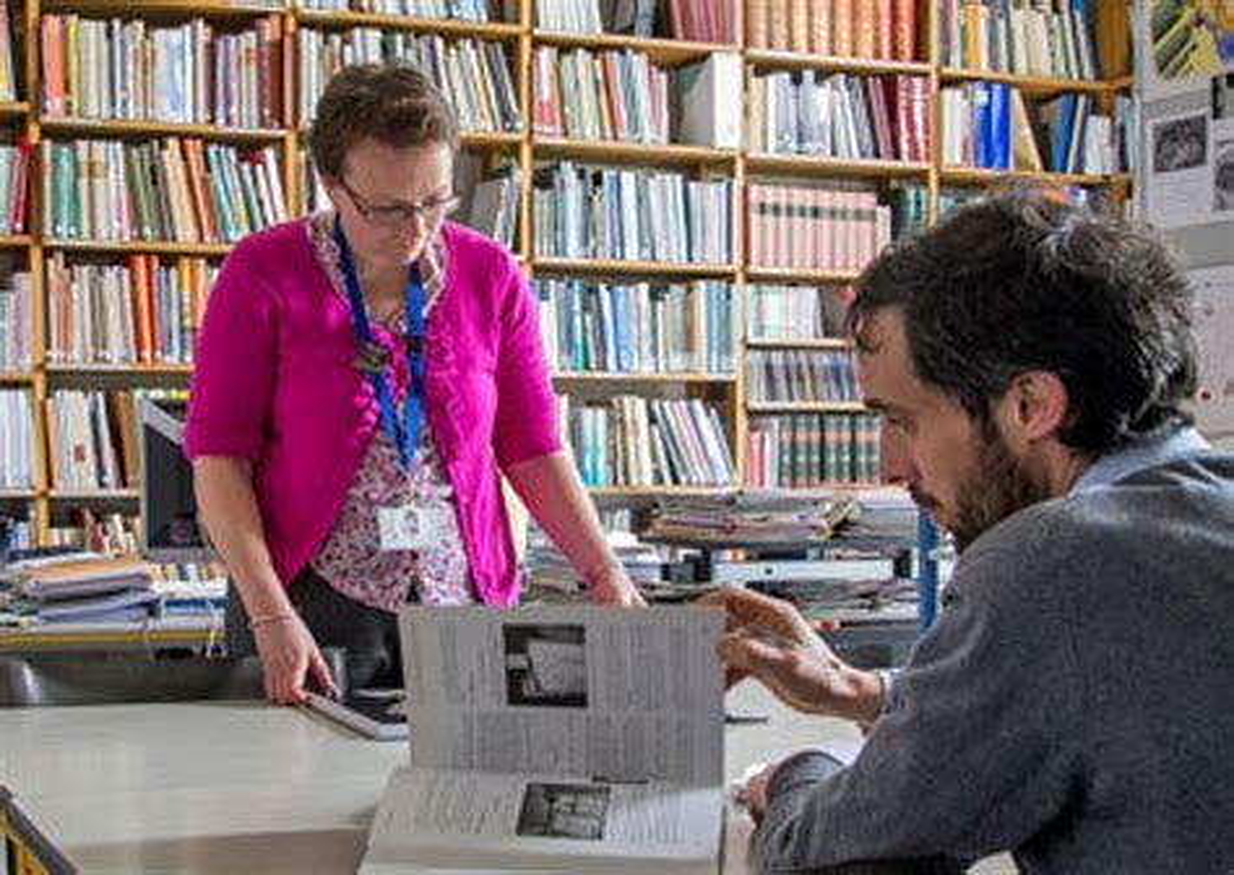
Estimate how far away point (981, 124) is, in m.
5.51
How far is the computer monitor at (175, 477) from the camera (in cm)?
314.3
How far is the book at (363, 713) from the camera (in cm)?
180.1
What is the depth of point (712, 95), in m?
5.11
